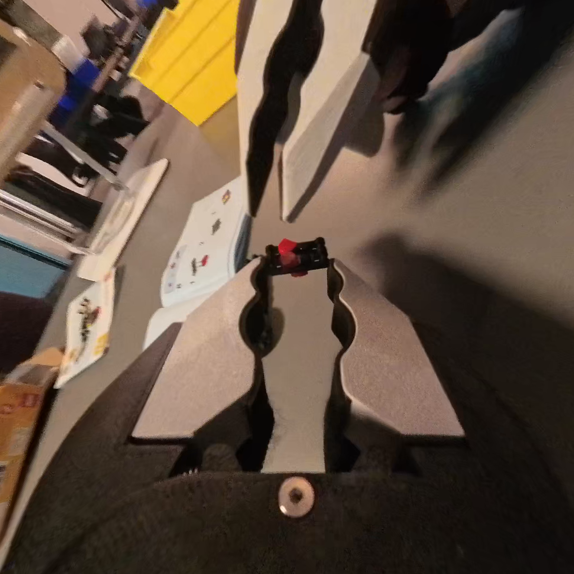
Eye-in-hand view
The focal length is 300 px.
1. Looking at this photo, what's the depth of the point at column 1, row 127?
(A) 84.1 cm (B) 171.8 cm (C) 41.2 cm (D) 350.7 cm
(C) 41.2 cm
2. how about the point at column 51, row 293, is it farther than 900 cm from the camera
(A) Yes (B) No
(B) No
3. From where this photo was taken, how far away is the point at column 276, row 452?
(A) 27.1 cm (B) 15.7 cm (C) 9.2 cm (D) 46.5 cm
(B) 15.7 cm
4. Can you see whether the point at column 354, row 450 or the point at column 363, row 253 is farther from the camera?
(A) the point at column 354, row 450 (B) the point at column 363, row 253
(B) the point at column 363, row 253
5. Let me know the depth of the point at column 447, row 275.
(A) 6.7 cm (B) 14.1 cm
(B) 14.1 cm
